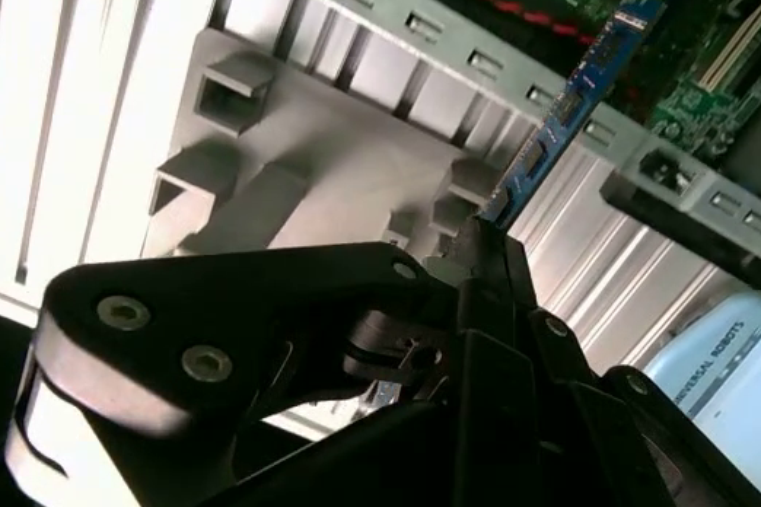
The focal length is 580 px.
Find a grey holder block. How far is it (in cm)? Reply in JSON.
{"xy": [236, 82], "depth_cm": 30.9}
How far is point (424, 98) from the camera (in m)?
0.355
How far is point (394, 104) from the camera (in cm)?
35.6
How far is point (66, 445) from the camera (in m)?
0.076
